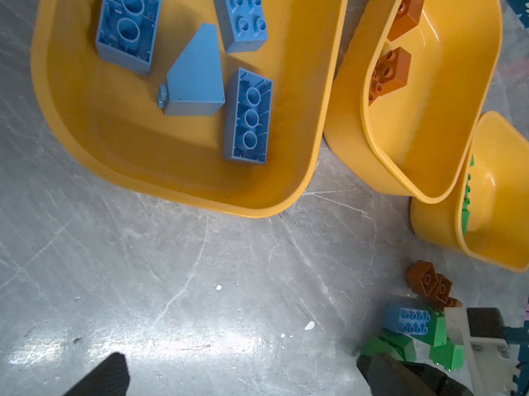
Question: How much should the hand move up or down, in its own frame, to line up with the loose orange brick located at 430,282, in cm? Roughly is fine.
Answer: In the tool frame, the vertical correction needed to align with the loose orange brick located at 430,282 is 14 centimetres down.

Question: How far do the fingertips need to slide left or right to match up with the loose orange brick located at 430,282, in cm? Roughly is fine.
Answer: My estimate is 25 centimetres right.

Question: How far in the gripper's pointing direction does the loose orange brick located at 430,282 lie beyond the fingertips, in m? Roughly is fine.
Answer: The loose orange brick located at 430,282 is 0.21 metres ahead.

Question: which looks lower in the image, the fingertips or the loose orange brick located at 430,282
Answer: In the image, the fingertips appear lower than the loose orange brick located at 430,282.

